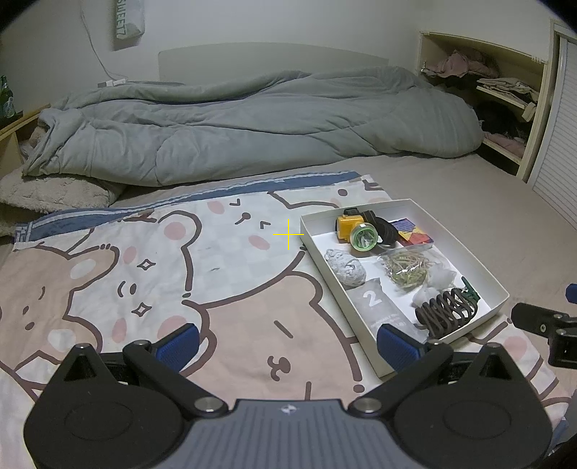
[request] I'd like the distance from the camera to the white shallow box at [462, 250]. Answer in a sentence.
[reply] Along the camera's viewing axis, the white shallow box at [462, 250] is 43 cm out.
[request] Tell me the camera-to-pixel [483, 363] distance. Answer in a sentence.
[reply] The distance from the camera to pixel [483, 363] is 7 cm.
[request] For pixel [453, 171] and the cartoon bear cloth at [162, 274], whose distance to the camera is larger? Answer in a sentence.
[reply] Of pixel [453, 171] and the cartoon bear cloth at [162, 274], the more remote from the camera is pixel [453, 171].
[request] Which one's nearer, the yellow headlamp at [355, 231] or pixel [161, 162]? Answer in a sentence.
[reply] In the comparison between the yellow headlamp at [355, 231] and pixel [161, 162], the closer to the camera is the yellow headlamp at [355, 231].
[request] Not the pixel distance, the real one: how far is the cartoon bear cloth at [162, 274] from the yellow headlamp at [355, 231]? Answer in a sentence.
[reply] The yellow headlamp at [355, 231] lies at a distance from the cartoon bear cloth at [162, 274] of about 34 cm.
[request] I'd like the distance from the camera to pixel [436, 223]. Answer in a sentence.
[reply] Seen from the camera, pixel [436, 223] lies at a depth of 49 cm.
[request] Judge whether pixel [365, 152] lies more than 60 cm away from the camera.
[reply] Yes.
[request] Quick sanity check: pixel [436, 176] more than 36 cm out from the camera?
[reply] Yes.
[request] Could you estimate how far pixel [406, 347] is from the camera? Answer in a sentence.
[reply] From where the picture was taken, pixel [406, 347] is about 10 cm away.
